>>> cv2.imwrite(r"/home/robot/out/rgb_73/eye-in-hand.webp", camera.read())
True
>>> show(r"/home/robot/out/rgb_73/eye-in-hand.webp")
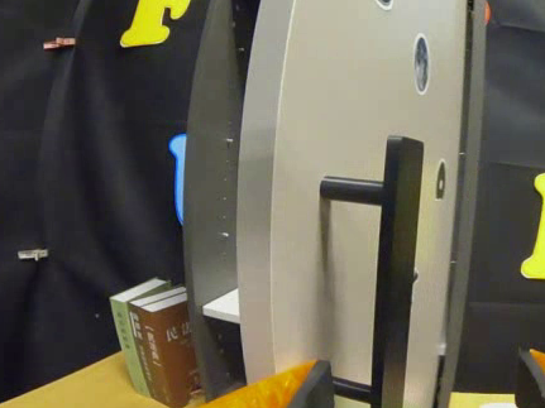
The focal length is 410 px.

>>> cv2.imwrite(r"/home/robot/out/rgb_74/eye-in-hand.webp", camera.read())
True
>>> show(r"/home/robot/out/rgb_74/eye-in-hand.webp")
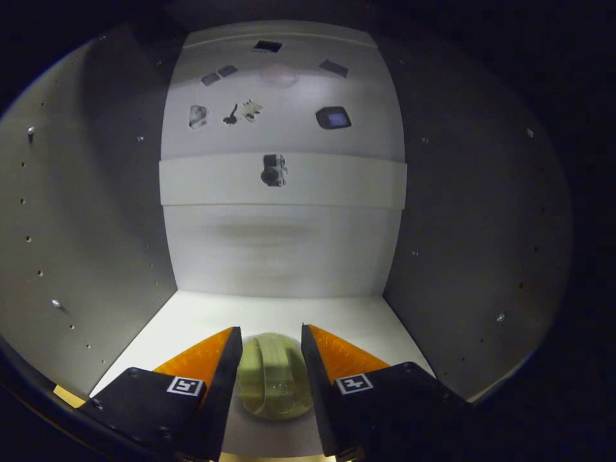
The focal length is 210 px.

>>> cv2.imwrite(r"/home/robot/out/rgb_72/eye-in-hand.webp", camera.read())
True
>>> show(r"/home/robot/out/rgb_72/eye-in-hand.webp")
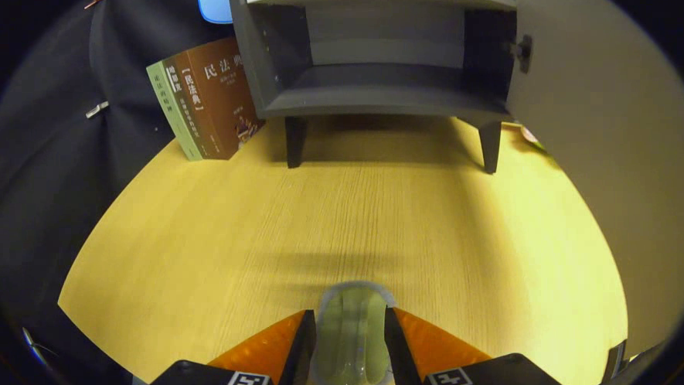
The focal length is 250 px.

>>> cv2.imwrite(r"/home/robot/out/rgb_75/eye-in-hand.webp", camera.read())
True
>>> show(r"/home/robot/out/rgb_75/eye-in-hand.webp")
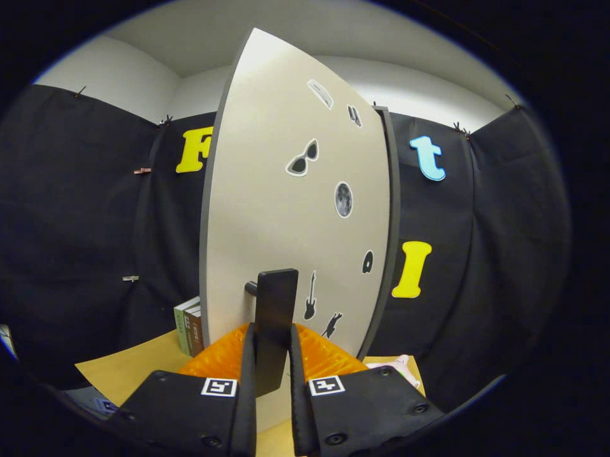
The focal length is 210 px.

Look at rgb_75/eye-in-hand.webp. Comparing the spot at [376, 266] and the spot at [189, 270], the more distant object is the spot at [189, 270].
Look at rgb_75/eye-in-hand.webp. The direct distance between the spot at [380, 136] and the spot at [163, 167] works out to 1123 mm.
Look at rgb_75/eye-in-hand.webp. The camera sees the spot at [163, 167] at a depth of 937 mm.
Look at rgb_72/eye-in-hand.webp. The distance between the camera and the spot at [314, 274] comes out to 269 mm.
